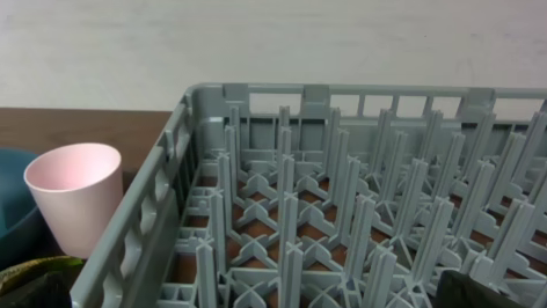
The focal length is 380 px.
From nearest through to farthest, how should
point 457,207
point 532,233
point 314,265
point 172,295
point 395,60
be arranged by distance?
point 172,295 < point 314,265 < point 532,233 < point 457,207 < point 395,60

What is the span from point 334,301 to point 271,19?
16.11 inches

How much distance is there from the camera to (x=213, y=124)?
43.9 cm

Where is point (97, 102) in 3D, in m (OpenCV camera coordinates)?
(-0.296, -0.087, 0.613)

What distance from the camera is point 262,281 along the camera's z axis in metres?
0.291

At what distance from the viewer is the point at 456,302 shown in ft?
0.286

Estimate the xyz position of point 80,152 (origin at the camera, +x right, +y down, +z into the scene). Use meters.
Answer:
(-0.174, -0.002, 0.325)

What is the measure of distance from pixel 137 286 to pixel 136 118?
0.405 meters

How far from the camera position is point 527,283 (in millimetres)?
297

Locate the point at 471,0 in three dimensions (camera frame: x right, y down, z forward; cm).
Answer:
(26.4, -20.6, 53.1)

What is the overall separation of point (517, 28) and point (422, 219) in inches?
13.92

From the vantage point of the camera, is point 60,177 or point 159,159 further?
point 60,177

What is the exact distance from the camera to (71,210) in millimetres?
275

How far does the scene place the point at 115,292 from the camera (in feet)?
0.683

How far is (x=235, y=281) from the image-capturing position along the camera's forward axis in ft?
0.944

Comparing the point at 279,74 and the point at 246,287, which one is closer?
the point at 246,287

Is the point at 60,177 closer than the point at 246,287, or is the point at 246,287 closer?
the point at 246,287

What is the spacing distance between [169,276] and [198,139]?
0.173 metres

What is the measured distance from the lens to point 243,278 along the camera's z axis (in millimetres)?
296

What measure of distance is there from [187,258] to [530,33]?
0.549m

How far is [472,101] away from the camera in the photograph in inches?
16.88

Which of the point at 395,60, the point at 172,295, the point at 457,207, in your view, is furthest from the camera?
the point at 395,60

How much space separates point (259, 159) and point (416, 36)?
30.0 cm
